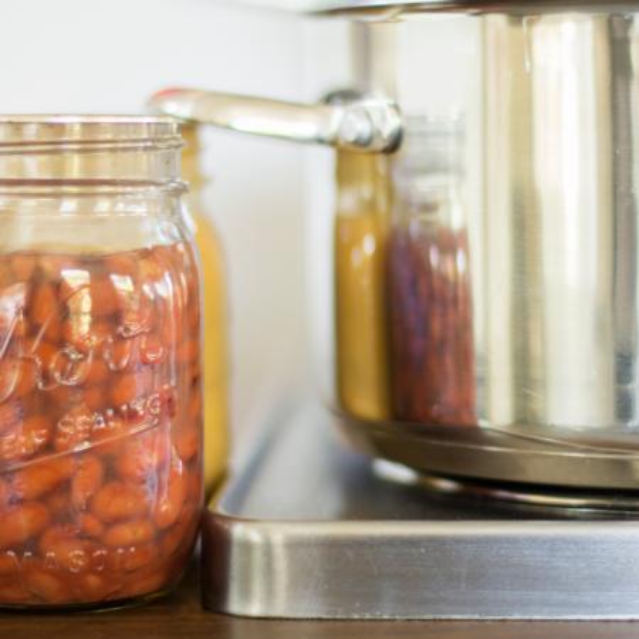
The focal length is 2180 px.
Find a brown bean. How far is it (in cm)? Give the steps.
Position in the image: (171, 497)
Edge pixels: (161, 528), (181, 462)
Span in the image = √((181 - 161)² + (528 - 462)²) = 69 px
True span ≈ 1.9 cm
Depth = focal length · true span / span in the image = 2180 · 1.9 / 69 = 60.0 cm
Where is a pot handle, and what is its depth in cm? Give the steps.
Position in the image: (291, 117)
Edge pixels: (149, 102), (399, 131)
Span in the image = √((399 - 149)² + (131 - 102)²) = 252 px
True span ≈ 7.1 cm
Depth = focal length · true span / span in the image = 2180 · 7.1 / 252 = 61.4 cm
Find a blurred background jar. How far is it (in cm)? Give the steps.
Position in the image: (210, 317)
Edge pixels: (196, 127), (210, 493)
Span in the image = √((210 - 196)² + (493 - 127)²) = 366 px
True span ≈ 11.9 cm
Depth = focal length · true span / span in the image = 2180 · 11.9 / 366 = 70.9 cm
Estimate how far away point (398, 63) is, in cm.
62.3
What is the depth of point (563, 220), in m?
0.59
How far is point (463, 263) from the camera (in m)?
0.61
